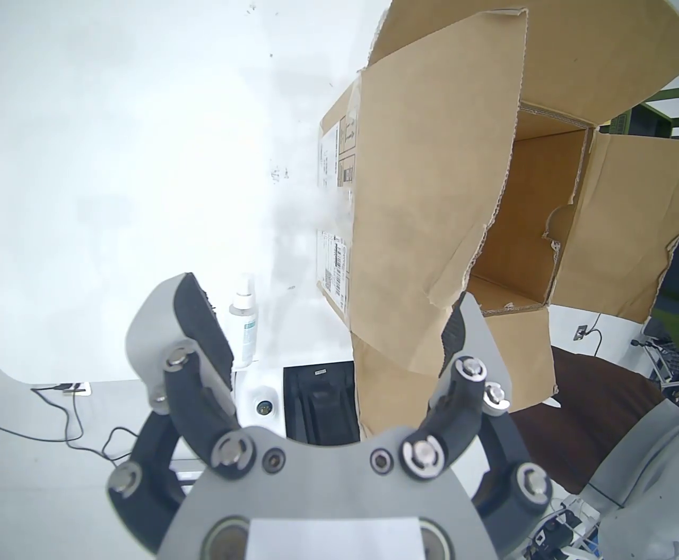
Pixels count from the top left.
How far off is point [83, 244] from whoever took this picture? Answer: About 306 mm.
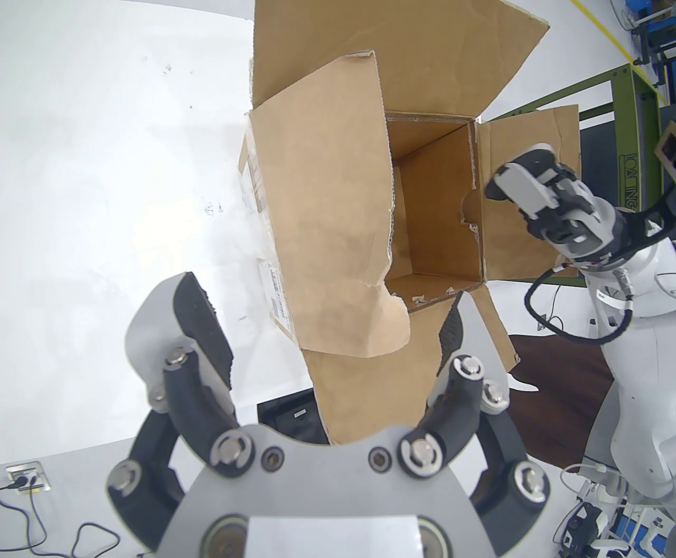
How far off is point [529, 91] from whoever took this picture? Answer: About 1701 mm.
